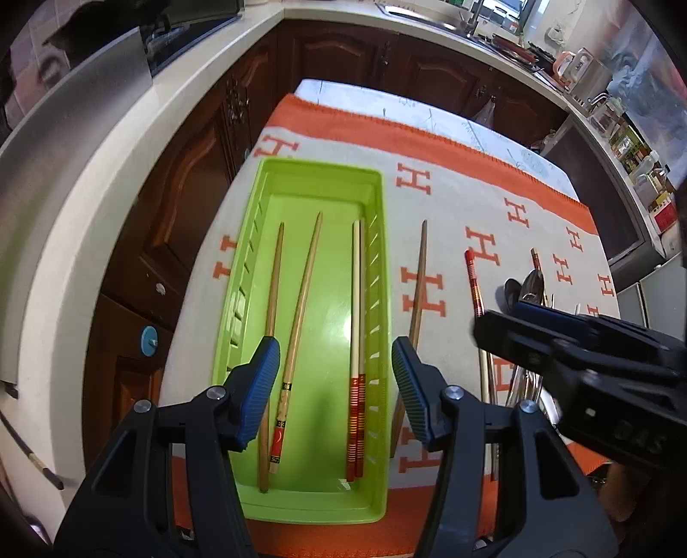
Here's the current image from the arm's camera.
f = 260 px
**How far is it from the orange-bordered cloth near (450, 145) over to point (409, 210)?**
Approximately 179 mm.

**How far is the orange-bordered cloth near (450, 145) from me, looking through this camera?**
Roughly 357 mm.

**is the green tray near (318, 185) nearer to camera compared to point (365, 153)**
Yes.

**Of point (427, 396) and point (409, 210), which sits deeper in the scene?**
Probably point (409, 210).

